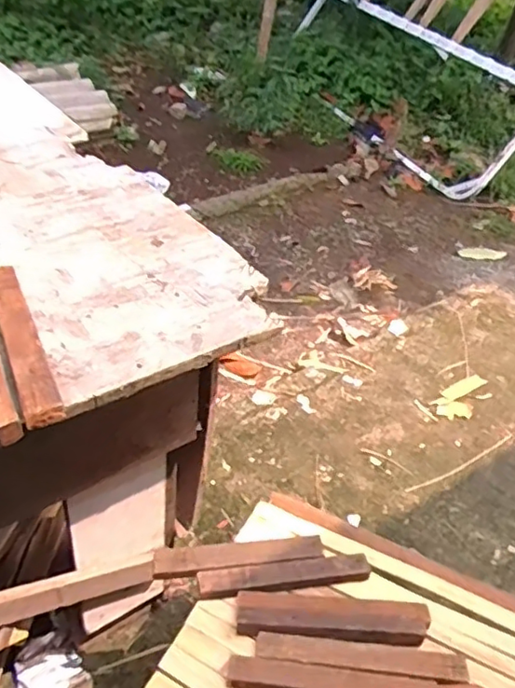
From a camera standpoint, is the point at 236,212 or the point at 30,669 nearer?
the point at 30,669

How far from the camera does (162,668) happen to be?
750mm

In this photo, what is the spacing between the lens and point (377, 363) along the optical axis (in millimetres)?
1867

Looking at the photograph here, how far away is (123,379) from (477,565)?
1058mm

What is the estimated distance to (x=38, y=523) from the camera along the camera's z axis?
1180 millimetres

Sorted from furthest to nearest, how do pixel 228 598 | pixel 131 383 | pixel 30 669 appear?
pixel 30 669, pixel 228 598, pixel 131 383

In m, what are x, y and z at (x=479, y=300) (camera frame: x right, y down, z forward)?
(0.799, -0.156, 2.187)

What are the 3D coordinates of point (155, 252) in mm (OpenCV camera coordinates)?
(-138, -123, 815)

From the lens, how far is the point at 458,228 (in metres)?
2.744

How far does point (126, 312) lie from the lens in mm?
707

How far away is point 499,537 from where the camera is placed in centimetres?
140.0

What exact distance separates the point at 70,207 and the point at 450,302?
1.600 metres

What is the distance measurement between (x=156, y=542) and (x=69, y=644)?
0.320 metres

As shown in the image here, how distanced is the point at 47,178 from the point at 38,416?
1.845ft

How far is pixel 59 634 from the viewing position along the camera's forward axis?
1.109 m

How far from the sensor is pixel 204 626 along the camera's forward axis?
78.6 centimetres

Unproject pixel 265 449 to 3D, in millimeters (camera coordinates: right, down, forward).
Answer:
(22, 275, 1570)

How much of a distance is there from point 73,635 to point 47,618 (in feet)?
0.189

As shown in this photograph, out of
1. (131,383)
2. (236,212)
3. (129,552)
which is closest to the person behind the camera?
(131,383)

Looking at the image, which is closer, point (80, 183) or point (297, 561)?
point (297, 561)

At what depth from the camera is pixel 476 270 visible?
93.76 inches

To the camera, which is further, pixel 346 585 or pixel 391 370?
pixel 391 370

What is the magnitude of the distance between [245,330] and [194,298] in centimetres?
8.9
